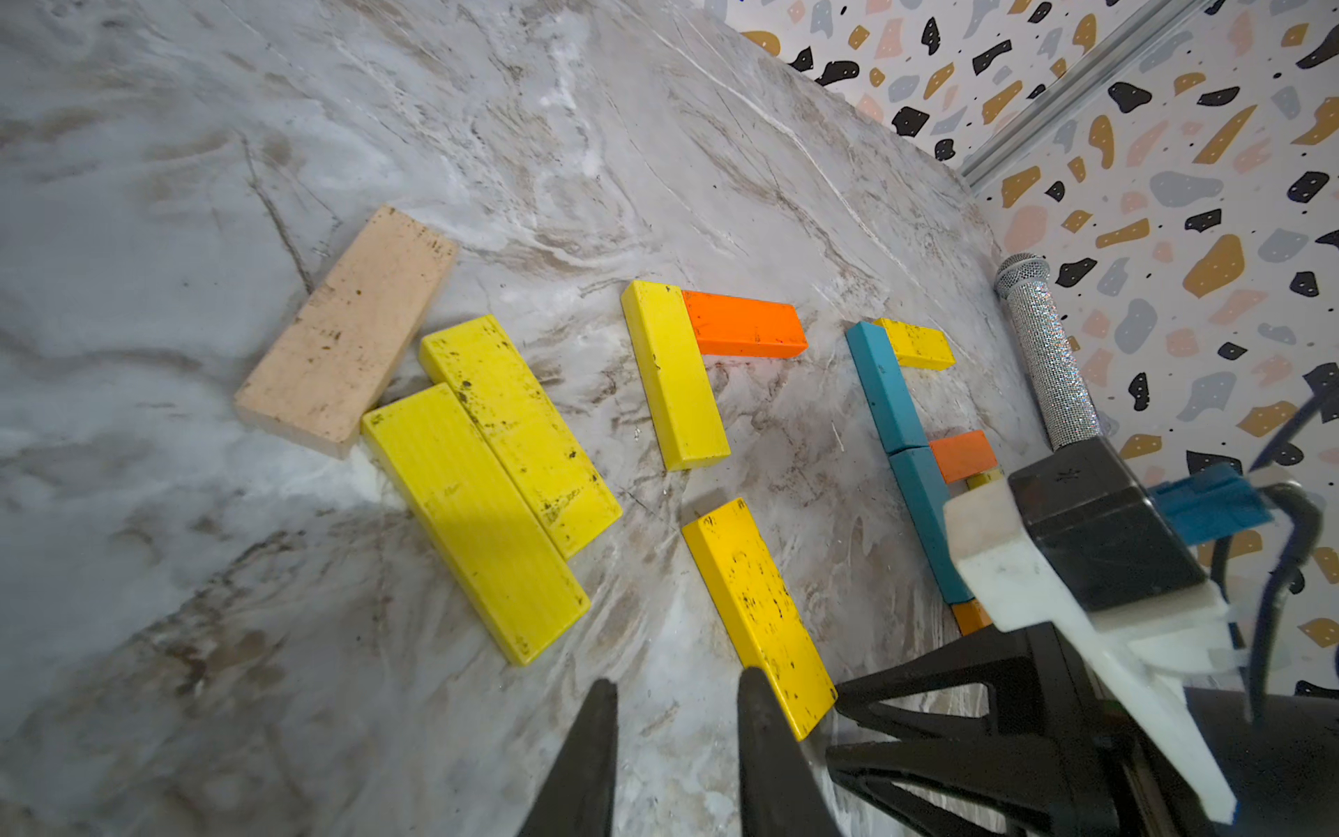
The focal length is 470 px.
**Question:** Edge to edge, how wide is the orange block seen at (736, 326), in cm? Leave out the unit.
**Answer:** 3.2

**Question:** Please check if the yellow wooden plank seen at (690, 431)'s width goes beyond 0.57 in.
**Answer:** yep

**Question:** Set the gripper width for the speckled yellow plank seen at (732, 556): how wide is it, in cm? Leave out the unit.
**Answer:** 3.2

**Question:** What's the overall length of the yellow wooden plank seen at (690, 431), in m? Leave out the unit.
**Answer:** 0.089

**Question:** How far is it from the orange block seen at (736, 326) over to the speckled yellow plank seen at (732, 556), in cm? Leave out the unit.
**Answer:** 11.9

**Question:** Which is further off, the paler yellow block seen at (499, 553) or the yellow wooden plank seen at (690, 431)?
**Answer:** yellow wooden plank

